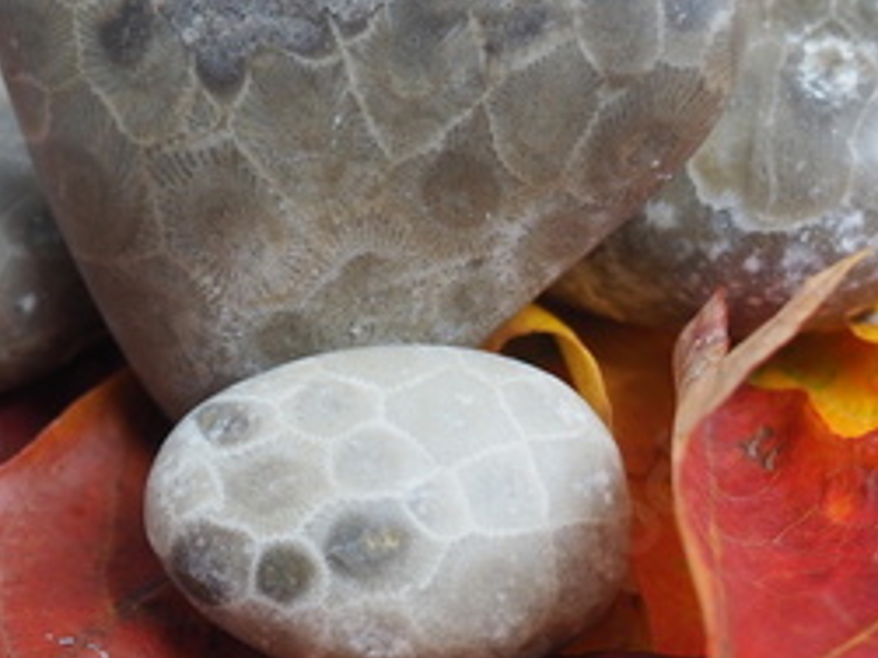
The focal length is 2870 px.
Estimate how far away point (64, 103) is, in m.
0.22
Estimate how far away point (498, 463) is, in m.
0.22
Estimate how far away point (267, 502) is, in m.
0.22
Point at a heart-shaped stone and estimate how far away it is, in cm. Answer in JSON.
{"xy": [330, 89], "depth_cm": 22.2}
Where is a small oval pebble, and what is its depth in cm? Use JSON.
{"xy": [844, 82], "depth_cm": 23.8}
